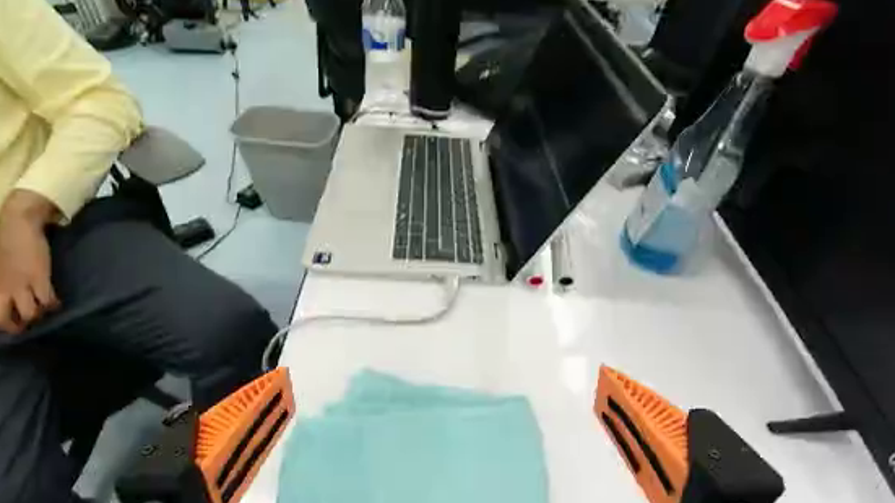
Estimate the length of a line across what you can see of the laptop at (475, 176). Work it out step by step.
True size ≈ 35.5 cm
Edge pixels: (316, 270), (650, 74)
Size in pixels = √((650 − 316)² + (270 − 74)²) = 387 px
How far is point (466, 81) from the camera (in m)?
0.688
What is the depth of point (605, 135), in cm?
34.0
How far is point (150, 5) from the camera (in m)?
2.490
